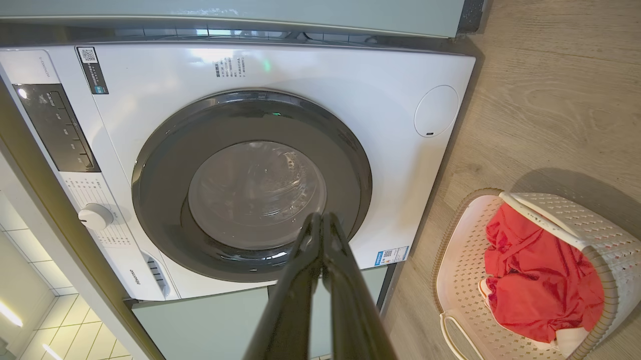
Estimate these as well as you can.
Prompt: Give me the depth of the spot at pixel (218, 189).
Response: approximately 53.6 cm

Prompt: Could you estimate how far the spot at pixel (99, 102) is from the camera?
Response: approximately 40.1 cm

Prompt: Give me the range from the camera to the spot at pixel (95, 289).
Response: approximately 58.3 cm

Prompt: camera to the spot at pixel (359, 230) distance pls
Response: approximately 67.6 cm

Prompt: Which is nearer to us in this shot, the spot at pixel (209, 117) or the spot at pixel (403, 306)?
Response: the spot at pixel (209, 117)

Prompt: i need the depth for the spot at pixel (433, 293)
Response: approximately 50.5 cm

